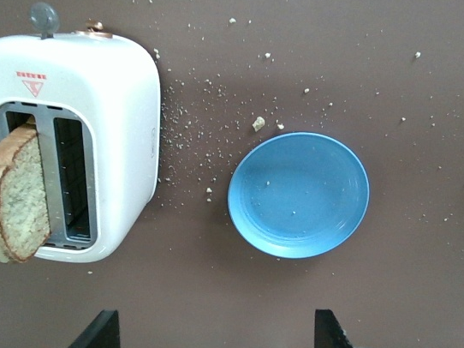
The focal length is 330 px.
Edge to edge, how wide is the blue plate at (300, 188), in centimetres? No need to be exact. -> It's about 19 centimetres across.
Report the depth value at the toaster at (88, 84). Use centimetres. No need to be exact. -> Close to 27 centimetres.
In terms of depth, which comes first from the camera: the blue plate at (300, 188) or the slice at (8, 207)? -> The closer one is the slice.
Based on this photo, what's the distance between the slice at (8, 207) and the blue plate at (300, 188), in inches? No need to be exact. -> Close to 14 inches.
